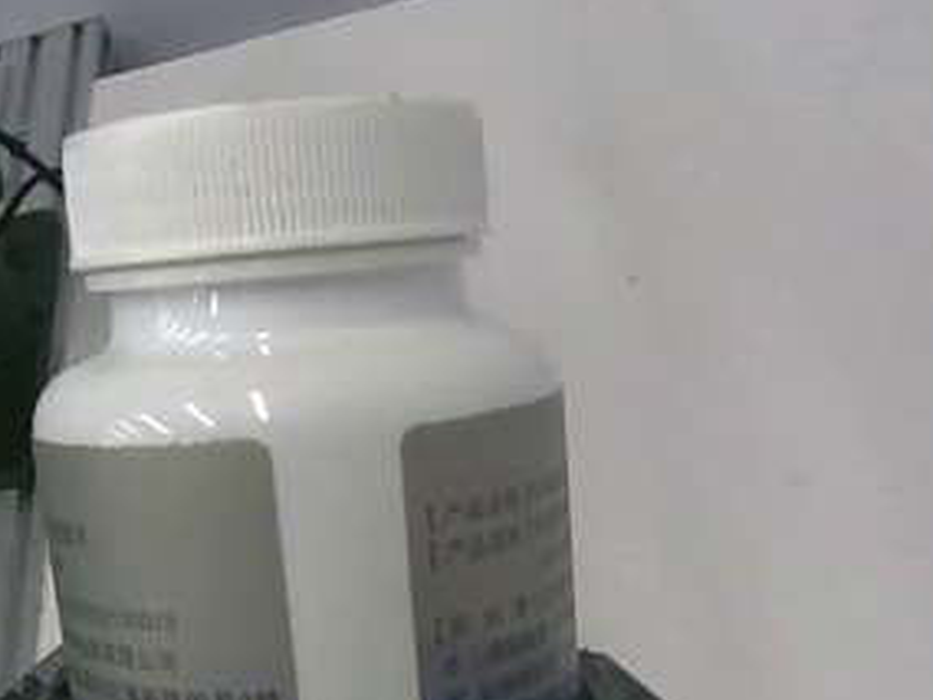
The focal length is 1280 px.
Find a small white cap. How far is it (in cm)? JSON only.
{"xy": [340, 169], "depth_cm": 10.1}
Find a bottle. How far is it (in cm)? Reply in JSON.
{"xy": [303, 478], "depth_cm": 10.1}
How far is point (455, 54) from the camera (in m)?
0.72
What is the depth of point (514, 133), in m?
0.66
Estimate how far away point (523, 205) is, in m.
0.62
